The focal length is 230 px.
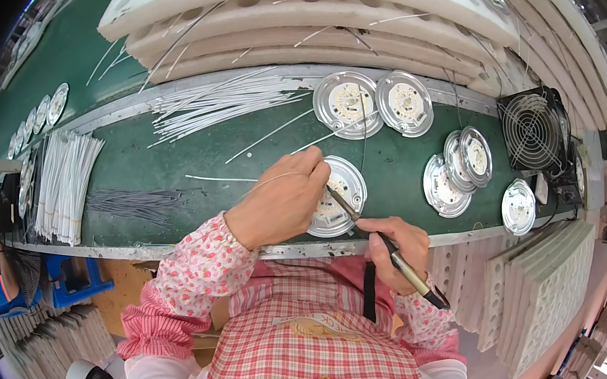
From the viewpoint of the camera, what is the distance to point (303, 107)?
0.31 m

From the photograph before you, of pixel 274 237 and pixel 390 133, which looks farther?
pixel 390 133

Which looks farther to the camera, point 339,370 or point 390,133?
point 390,133

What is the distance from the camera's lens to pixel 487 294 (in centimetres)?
48.4

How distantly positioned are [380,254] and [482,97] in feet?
1.28

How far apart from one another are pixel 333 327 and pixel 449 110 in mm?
394

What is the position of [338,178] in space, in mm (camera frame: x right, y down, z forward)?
(46, -14, 309)

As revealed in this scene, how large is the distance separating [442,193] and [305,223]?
227 mm

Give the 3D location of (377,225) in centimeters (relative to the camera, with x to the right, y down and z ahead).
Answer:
(8.0, 3.9, 24.0)

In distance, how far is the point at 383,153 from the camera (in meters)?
0.32

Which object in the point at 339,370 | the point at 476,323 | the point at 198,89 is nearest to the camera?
the point at 339,370

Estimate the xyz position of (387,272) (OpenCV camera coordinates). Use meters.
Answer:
(0.092, 0.091, 0.233)

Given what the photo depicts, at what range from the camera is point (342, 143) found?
0.32 meters

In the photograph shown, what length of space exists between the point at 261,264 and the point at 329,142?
25.3 centimetres

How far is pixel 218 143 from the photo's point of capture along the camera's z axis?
11.93 inches

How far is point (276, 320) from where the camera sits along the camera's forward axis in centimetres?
26.5

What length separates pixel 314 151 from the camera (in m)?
0.26

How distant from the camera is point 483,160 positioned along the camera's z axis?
323 millimetres

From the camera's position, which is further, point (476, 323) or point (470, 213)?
point (476, 323)

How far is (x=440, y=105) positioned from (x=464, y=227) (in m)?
0.21

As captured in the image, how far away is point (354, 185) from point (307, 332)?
0.647 ft

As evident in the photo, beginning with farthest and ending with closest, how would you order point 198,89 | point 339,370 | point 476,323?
1. point 476,323
2. point 198,89
3. point 339,370

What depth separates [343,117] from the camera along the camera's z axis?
30.9cm
